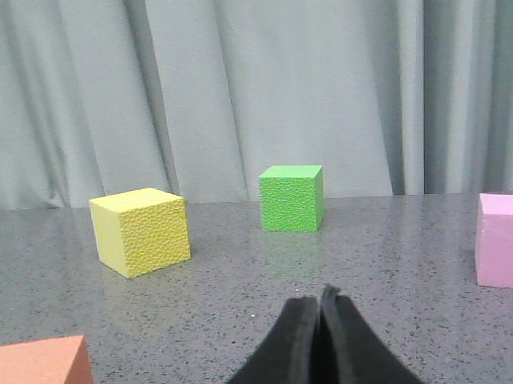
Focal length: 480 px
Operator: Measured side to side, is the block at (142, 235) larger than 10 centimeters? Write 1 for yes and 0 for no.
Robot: 0
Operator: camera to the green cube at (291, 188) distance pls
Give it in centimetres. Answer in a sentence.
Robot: The camera is 50.7 centimeters from the green cube at (291, 188).
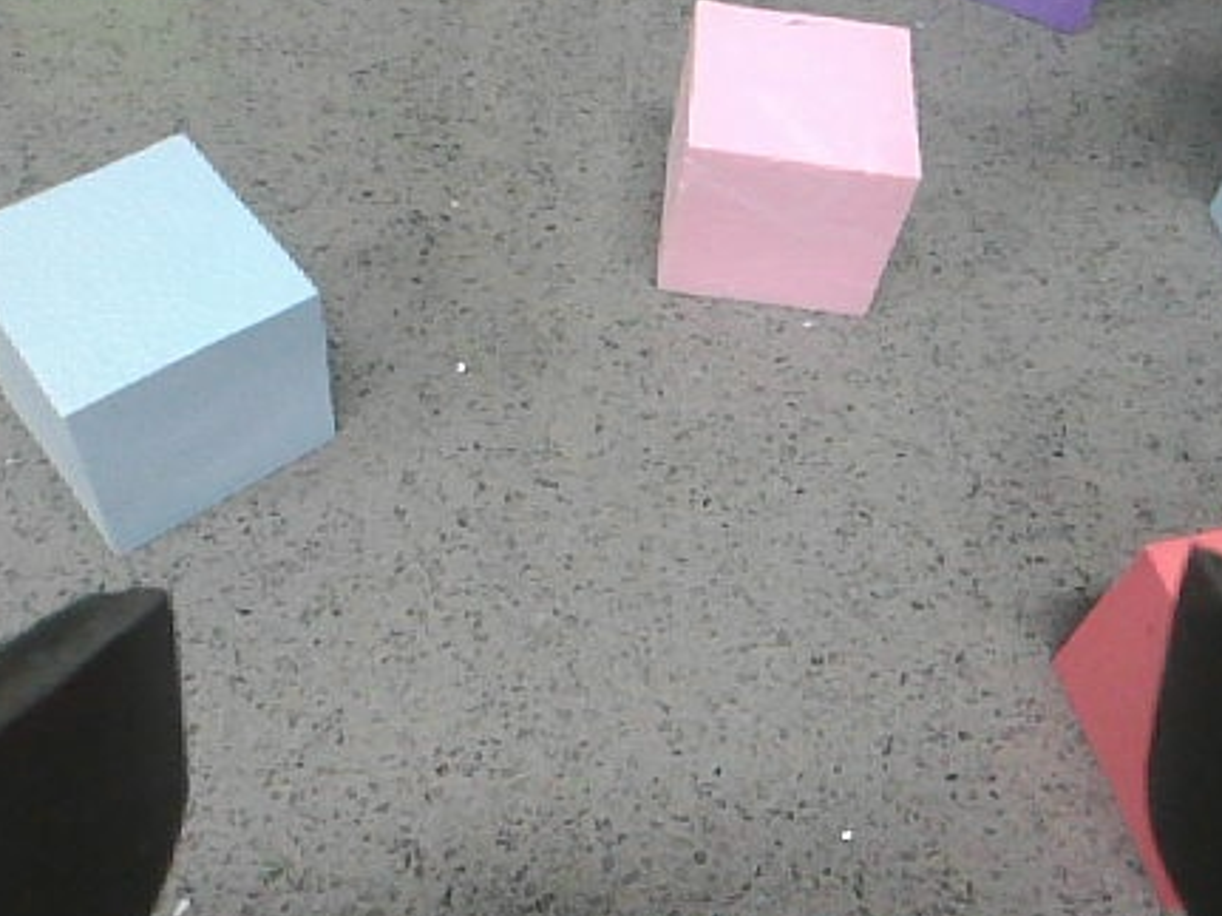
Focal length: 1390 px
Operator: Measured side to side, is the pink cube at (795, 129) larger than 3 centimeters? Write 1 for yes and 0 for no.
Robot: 1
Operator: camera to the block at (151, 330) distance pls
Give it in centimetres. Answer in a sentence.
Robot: The camera is 30.0 centimeters from the block at (151, 330).
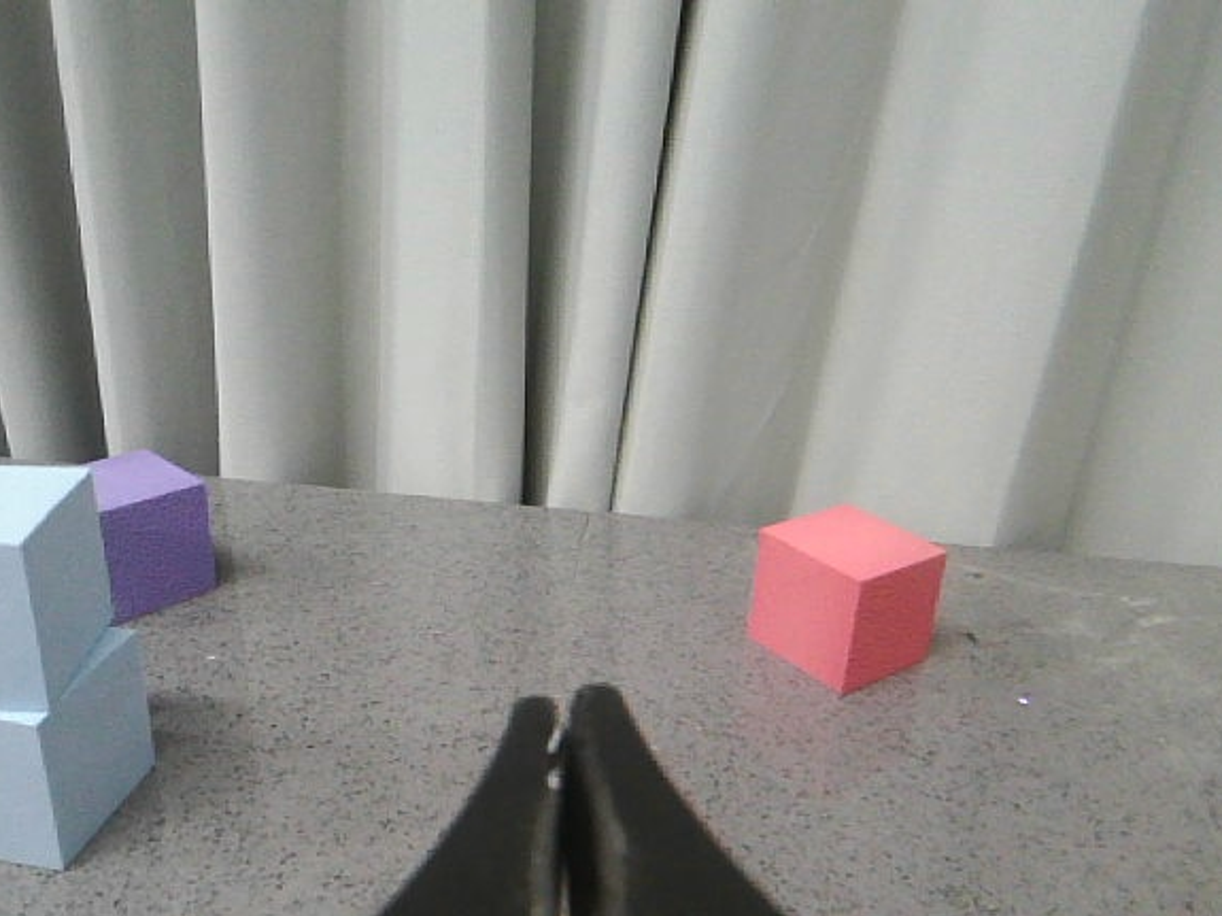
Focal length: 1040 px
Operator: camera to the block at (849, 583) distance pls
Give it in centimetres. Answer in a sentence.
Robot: The camera is 46.0 centimeters from the block at (849, 583).
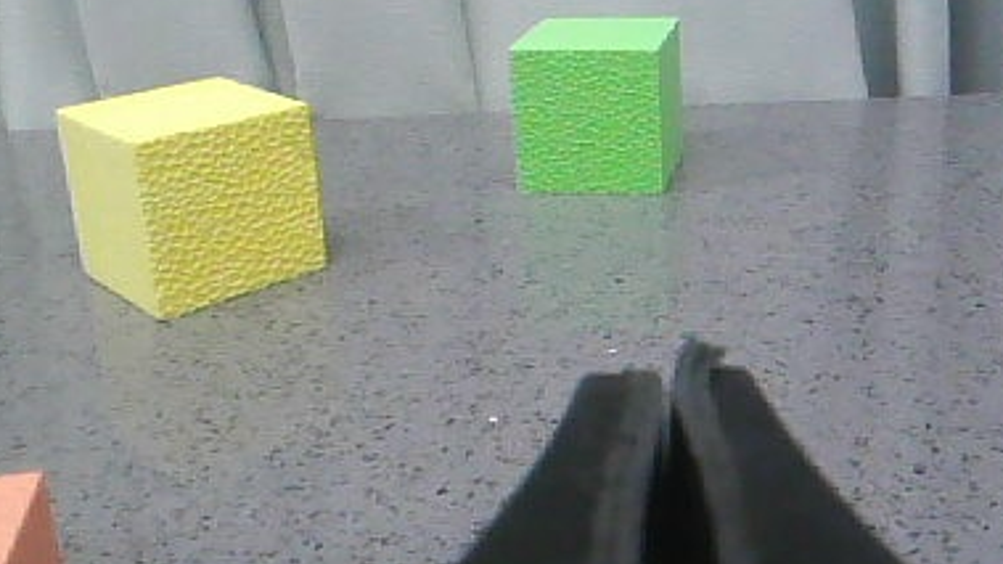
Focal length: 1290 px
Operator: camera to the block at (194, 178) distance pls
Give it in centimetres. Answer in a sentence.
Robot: The camera is 41.8 centimeters from the block at (194, 178).
